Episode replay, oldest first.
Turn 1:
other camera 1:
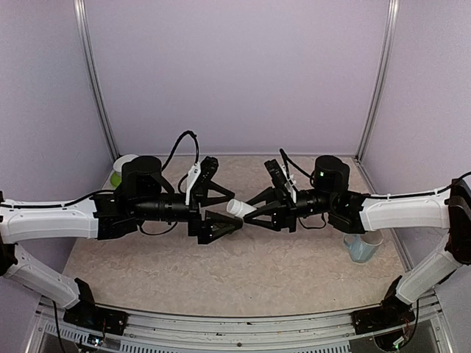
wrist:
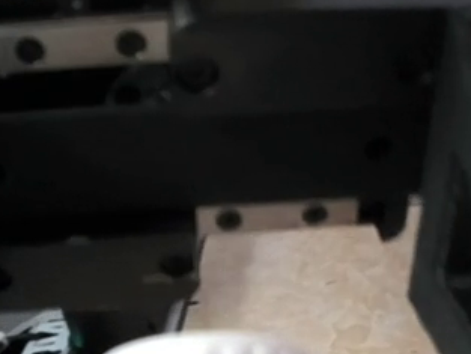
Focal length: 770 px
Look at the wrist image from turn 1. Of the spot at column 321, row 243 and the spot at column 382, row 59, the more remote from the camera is the spot at column 321, row 243.
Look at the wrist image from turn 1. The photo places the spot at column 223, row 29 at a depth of 13.5cm.
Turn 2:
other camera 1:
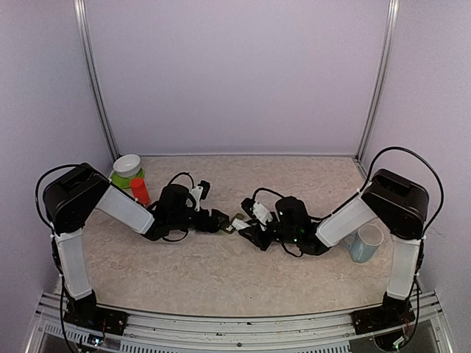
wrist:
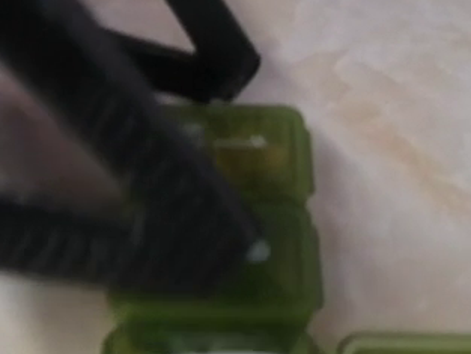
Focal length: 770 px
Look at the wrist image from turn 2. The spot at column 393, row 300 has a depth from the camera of 17.0cm.
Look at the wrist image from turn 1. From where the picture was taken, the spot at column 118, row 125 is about 15.3cm away.
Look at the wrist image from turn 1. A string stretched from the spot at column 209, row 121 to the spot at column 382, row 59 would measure 3.6cm.
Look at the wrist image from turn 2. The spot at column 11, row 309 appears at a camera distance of 16.7cm.
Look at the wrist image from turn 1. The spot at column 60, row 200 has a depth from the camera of 16.1cm.
